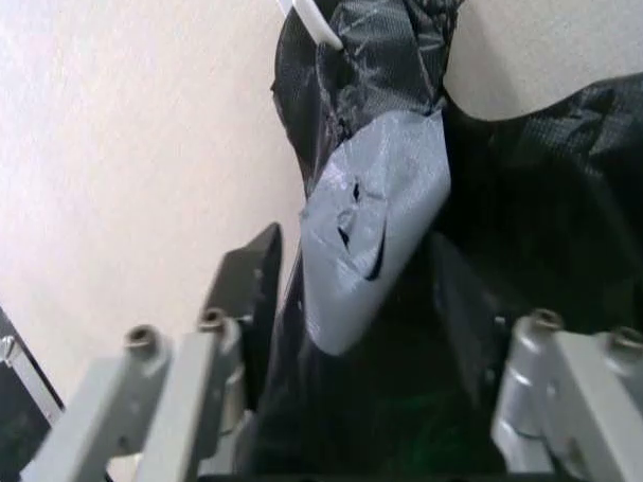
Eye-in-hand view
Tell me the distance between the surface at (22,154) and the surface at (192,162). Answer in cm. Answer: approx 22.4 centimeters
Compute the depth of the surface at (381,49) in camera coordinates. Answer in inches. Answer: That's 4.3 inches.
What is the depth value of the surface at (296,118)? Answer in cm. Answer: Roughly 13.3 centimeters from the viewpoint.
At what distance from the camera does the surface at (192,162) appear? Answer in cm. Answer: Estimated at 21.2 centimeters.
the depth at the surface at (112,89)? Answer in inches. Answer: The surface at (112,89) sits about 8.9 inches away.
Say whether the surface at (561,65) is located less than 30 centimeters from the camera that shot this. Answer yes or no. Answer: yes
